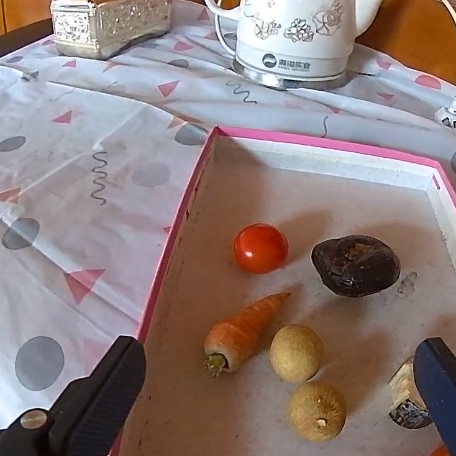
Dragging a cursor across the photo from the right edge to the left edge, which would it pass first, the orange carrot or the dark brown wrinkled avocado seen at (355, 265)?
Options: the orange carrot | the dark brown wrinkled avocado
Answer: the dark brown wrinkled avocado
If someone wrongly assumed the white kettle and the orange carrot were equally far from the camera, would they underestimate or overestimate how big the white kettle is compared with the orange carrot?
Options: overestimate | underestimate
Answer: underestimate
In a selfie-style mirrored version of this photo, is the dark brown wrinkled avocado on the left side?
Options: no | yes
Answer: yes
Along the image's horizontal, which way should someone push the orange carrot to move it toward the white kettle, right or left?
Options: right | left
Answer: right
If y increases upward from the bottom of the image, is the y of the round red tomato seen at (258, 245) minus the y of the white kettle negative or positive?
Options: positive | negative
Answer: negative
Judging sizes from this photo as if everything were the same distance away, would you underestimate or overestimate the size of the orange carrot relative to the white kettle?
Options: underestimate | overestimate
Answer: overestimate
